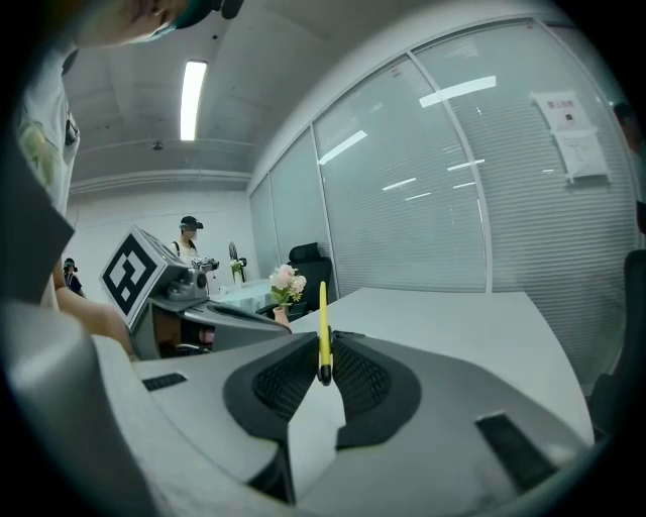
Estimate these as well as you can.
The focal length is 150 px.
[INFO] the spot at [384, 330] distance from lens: 0.52 meters
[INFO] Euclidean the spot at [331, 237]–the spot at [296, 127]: 1.44 meters
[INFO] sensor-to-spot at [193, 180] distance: 2.30 meters
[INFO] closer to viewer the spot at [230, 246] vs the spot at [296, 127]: The spot at [296, 127]
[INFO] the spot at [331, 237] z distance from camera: 1.35 meters
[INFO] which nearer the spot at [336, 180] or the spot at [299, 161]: The spot at [336, 180]
